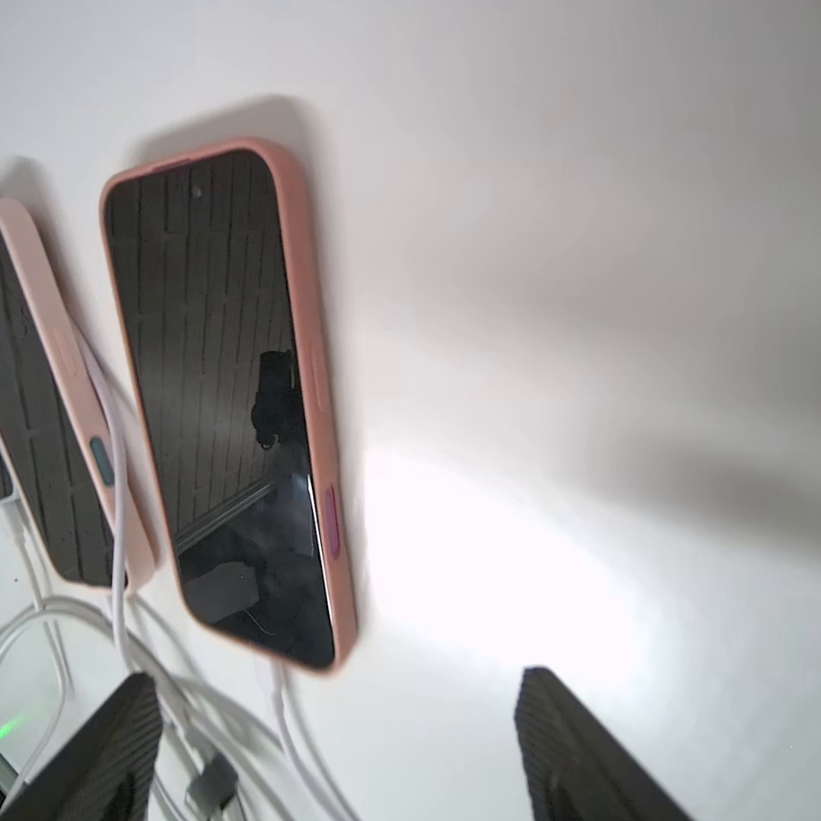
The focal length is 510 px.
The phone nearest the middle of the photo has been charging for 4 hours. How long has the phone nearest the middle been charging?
4 hours
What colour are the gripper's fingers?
Black
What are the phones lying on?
The phones are lying on a white surface.
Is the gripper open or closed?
Open
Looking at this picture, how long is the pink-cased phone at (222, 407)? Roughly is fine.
0.14 meters.
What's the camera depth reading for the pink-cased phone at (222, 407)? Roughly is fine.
0.15 meters.
